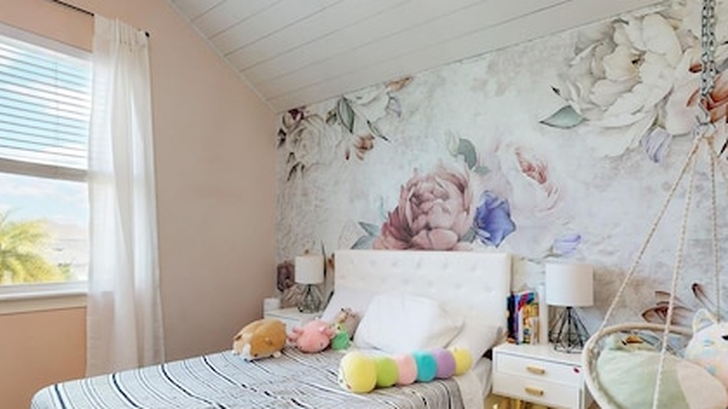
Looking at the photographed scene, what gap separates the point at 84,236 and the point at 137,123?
33.4 inches

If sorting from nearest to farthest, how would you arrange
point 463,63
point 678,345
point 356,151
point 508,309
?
point 678,345
point 508,309
point 463,63
point 356,151

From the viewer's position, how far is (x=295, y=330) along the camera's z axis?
2647 millimetres

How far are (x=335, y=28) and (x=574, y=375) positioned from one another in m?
2.62

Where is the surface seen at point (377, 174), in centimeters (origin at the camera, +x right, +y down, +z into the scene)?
(11, -23, 338)

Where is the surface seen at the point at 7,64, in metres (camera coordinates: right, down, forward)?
(-2.11, -0.81, 2.68)

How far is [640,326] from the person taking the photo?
6.05 feet

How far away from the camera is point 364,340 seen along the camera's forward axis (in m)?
2.67

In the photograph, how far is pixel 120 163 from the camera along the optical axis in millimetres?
2919

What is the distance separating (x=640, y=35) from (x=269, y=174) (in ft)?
9.87

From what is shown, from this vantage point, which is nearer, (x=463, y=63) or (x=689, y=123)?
(x=689, y=123)

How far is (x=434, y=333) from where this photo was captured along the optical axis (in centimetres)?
238

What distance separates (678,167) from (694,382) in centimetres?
121

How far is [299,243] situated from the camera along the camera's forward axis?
12.8 ft

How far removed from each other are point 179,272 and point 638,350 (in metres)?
3.07

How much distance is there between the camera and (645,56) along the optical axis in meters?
2.27

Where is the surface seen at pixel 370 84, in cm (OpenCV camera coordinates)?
(6, -94, 343)

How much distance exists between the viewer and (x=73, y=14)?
2.91m

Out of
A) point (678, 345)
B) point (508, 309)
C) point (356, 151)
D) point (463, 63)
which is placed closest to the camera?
point (678, 345)

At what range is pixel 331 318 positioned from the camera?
2963 millimetres

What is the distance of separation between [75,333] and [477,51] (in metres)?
3.21
